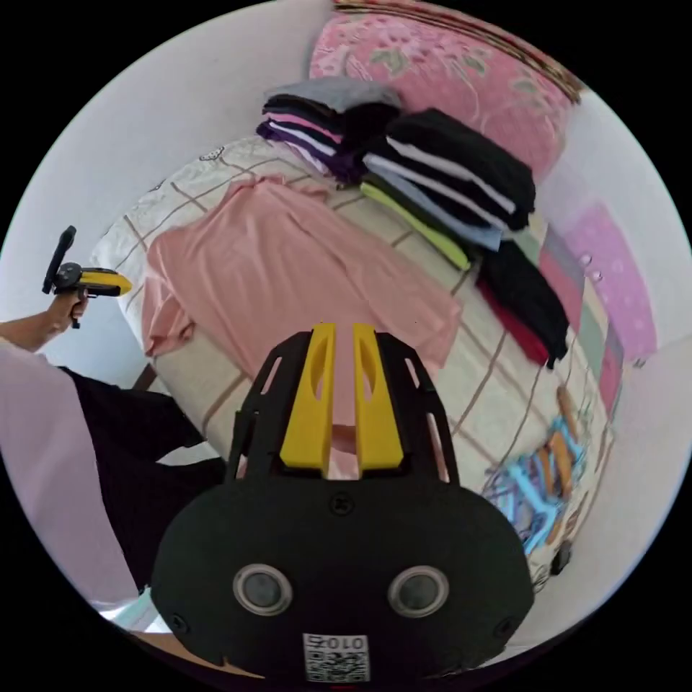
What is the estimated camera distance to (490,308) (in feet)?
1.40

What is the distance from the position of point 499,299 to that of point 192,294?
66.1 centimetres

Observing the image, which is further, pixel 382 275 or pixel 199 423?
pixel 382 275

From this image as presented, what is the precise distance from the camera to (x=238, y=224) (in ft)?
1.21

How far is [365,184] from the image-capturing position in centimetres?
36.8

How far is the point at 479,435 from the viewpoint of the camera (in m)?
0.35

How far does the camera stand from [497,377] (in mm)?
383

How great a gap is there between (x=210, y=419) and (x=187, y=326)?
180mm

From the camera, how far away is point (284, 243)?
367mm

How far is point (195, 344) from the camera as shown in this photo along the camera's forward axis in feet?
1.00

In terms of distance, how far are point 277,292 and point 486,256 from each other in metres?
0.45

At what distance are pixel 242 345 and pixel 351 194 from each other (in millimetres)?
475

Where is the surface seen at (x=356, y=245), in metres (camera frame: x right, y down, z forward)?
(0.021, -0.236, 0.400)

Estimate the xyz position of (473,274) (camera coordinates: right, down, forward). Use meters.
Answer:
(0.333, -0.208, 0.443)

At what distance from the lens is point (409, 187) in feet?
1.05

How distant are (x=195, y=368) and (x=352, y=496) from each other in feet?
1.21

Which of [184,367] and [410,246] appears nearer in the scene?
[184,367]

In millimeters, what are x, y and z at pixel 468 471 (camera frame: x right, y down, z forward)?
(247, 238, 325)

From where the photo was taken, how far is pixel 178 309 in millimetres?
313

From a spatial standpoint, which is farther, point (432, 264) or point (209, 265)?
point (432, 264)

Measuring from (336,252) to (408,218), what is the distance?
0.19 meters
